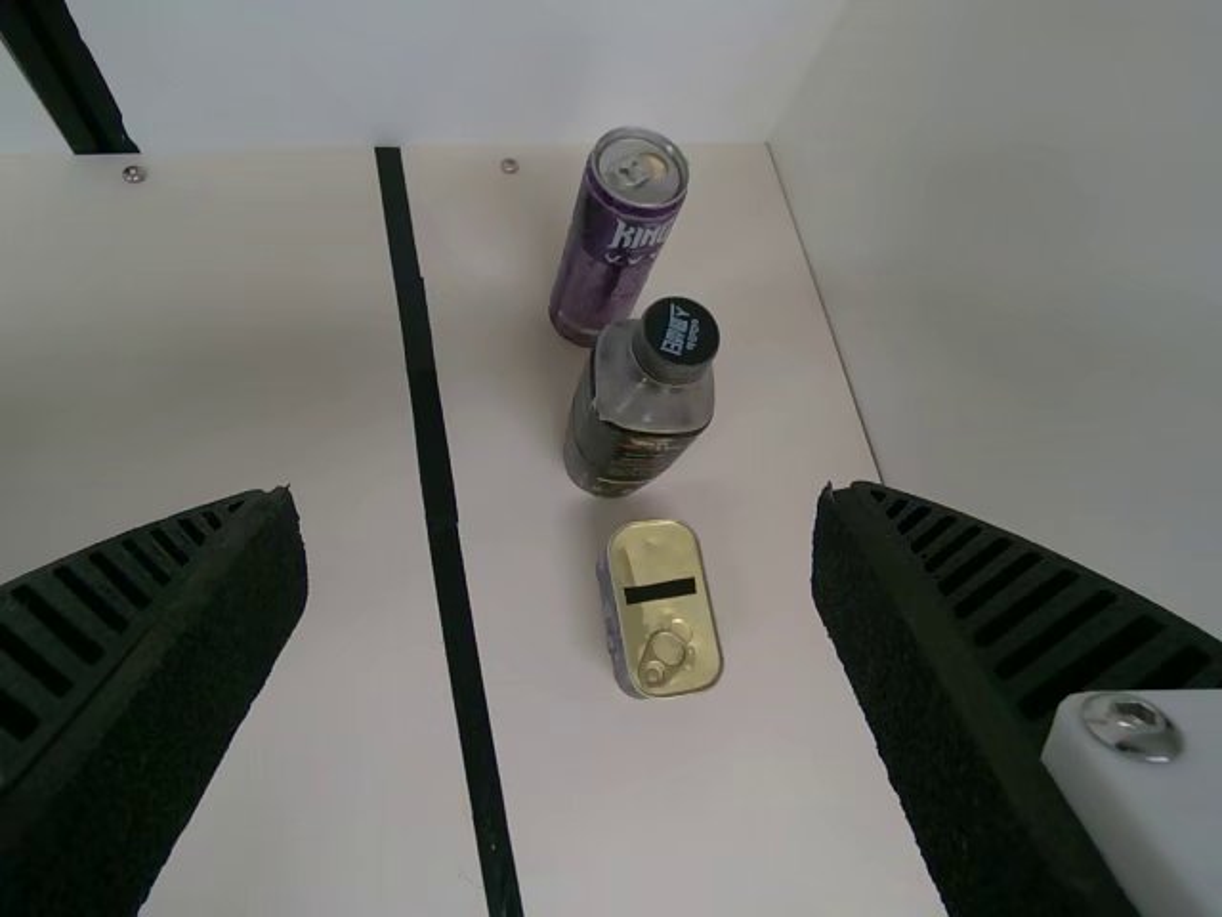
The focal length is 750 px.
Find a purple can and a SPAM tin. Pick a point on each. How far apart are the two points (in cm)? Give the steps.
Purple can: at (615, 241), depth ~ 41.9 cm
SPAM tin: at (659, 606), depth ~ 42.9 cm
Offset across the image ~ 20.7 cm
Depth offset = 42.9 - 41.9 = 1.0 cm
Straight-line distance = sqrt(offset across the image**2 + depth offset**2) = sqrt(20.7**2 + 1.0**2) = 20.7 cm
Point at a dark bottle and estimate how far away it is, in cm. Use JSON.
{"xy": [638, 423], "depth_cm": 38.4}
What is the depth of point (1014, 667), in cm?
7.2
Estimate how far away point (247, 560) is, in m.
0.094
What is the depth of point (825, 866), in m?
0.442
